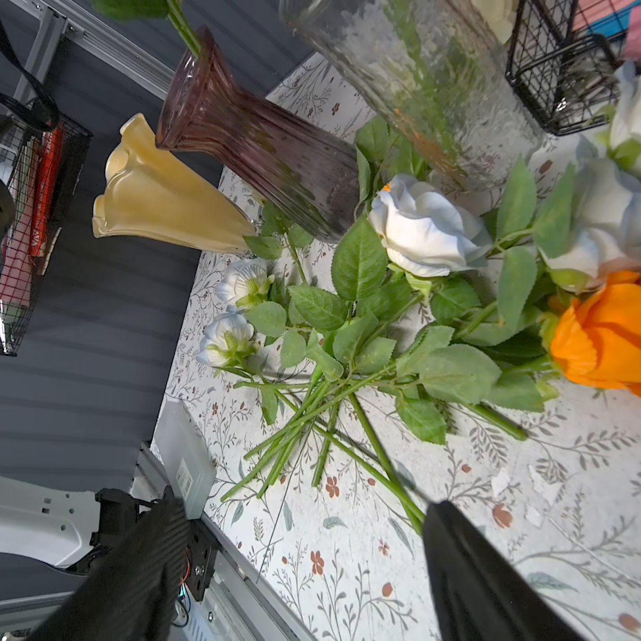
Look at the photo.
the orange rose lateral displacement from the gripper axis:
right: 14.3 centimeters
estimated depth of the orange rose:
16.2 centimeters
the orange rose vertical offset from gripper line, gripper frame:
up: 0.4 centimeters
